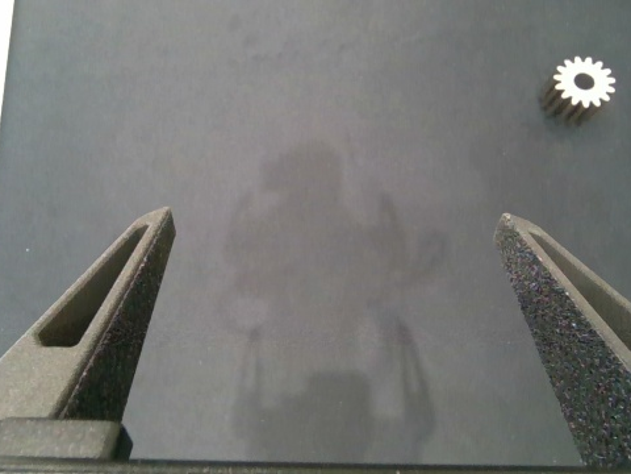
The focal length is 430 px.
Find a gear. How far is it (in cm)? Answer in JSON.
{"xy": [579, 87], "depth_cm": 32.3}
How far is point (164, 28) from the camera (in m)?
0.380
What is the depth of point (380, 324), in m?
0.301
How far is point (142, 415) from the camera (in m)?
0.296
